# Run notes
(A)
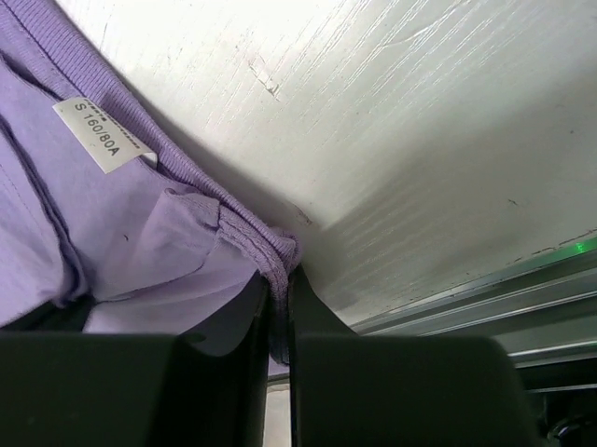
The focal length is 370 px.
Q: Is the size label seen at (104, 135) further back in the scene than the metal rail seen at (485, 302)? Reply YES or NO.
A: NO
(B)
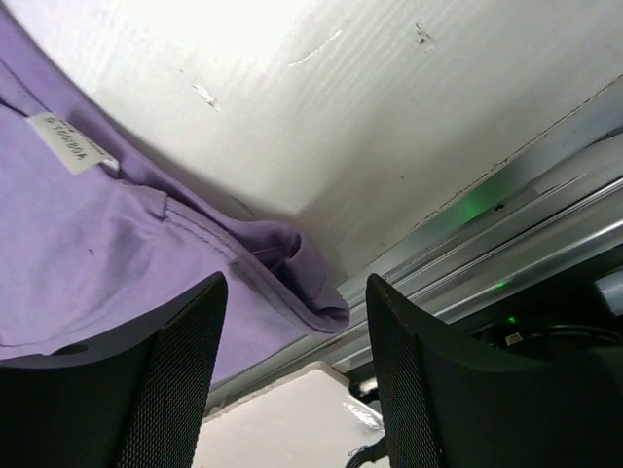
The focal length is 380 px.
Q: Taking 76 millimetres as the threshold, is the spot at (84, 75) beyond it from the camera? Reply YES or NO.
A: YES
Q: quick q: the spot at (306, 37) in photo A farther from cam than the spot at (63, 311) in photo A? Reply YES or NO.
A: NO
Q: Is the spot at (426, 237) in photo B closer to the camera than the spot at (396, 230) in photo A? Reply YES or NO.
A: NO
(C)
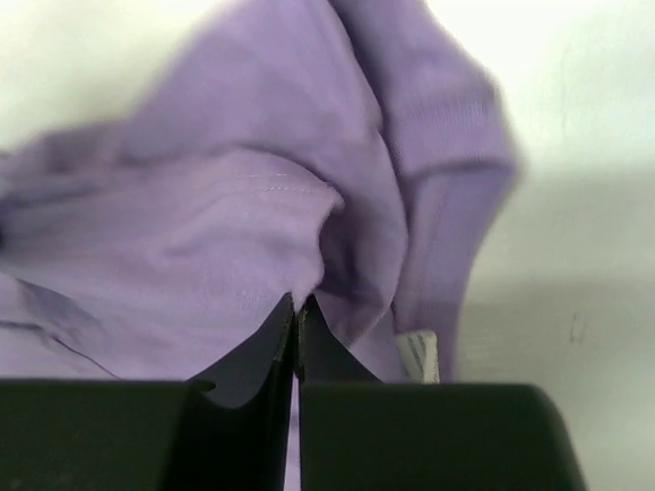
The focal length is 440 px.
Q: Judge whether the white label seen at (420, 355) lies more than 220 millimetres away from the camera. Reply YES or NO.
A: NO
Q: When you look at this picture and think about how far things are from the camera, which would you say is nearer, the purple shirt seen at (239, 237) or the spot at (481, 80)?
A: The spot at (481, 80)
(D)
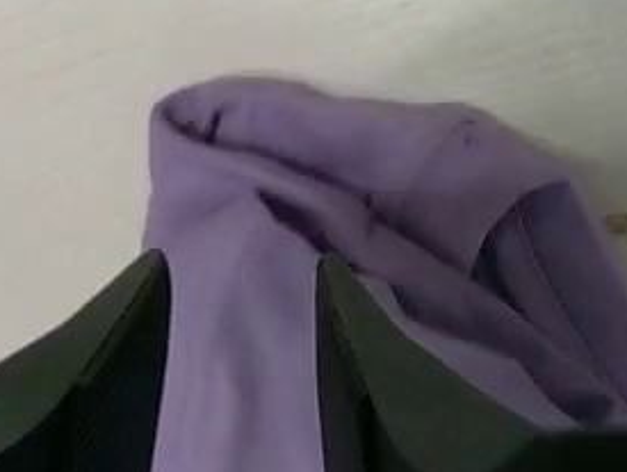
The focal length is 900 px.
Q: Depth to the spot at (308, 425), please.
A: Approximately 196 millimetres
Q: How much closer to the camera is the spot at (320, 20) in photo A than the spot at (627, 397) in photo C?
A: 62 millimetres
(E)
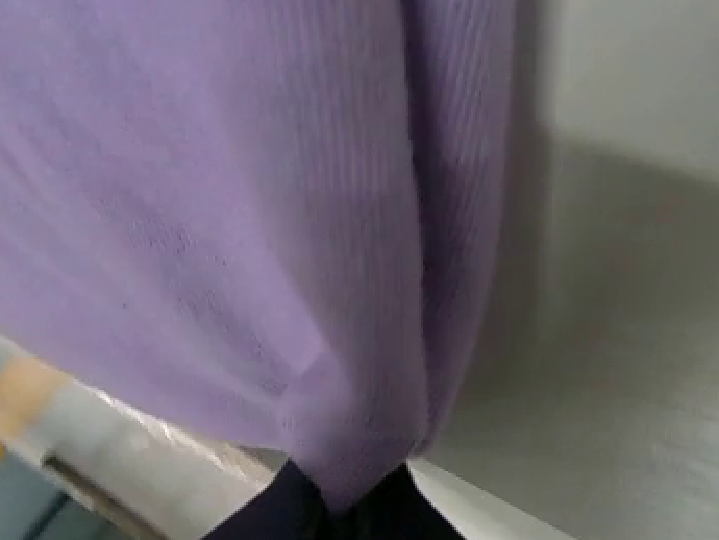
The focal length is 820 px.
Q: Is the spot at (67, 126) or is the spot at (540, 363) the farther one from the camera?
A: The spot at (67, 126)
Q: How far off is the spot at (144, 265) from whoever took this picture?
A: Approximately 131 millimetres
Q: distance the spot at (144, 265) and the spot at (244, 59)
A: Approximately 63 millimetres
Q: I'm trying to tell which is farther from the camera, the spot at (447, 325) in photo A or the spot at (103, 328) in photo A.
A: The spot at (103, 328) in photo A
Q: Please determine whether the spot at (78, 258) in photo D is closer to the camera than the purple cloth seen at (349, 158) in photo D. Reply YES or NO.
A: NO
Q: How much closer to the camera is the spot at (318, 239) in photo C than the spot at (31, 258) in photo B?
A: 33 millimetres
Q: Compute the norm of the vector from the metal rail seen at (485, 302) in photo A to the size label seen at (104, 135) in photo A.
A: Approximately 139 millimetres
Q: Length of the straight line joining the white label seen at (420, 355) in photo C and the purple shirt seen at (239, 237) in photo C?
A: Approximately 83 millimetres
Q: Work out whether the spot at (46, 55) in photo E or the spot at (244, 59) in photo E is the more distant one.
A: The spot at (46, 55) in photo E
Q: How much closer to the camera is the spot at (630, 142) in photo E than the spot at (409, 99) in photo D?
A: 134 millimetres
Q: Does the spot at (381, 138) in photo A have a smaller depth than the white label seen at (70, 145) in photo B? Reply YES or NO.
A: YES
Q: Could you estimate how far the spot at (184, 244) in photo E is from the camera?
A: Approximately 118 millimetres
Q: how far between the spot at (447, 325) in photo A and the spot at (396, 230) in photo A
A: Approximately 55 millimetres
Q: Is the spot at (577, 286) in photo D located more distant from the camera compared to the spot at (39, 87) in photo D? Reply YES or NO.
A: NO
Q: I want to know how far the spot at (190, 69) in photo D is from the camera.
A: Approximately 213 millimetres
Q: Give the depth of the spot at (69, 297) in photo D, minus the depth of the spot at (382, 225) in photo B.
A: 94 millimetres
